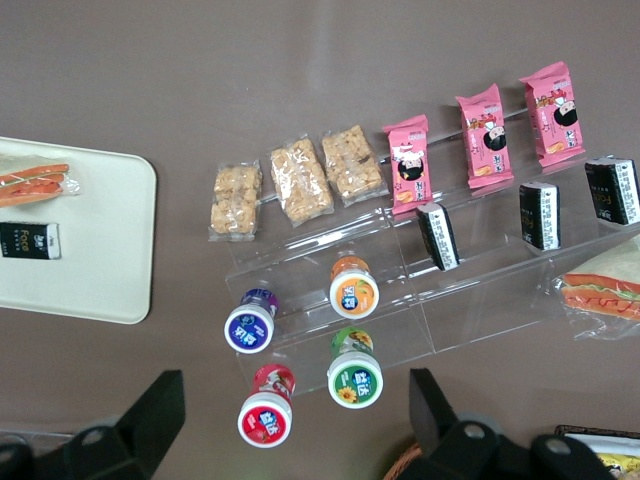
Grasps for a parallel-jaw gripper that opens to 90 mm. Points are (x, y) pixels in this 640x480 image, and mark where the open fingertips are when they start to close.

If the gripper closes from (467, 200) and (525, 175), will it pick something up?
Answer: No

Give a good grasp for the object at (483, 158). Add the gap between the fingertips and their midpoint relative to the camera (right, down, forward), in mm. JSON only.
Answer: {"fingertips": [[451, 166], [509, 137]], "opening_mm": 86, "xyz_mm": [215, -122, 528]}

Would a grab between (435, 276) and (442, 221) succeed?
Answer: No

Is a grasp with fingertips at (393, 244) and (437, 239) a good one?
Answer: No

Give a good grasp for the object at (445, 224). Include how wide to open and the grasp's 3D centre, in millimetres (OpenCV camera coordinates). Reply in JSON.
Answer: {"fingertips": [[414, 240], [455, 228]], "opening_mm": 51, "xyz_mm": [136, -8, 473]}

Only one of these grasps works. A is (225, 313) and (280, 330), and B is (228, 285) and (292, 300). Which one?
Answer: A

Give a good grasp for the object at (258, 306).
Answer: [[225, 308], [280, 334]]

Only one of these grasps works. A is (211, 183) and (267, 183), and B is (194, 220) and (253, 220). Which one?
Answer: A

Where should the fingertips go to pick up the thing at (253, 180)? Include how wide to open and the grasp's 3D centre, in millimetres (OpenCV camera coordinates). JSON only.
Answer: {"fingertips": [[208, 199], [266, 203]], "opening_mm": 84, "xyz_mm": [-126, -56, 558]}

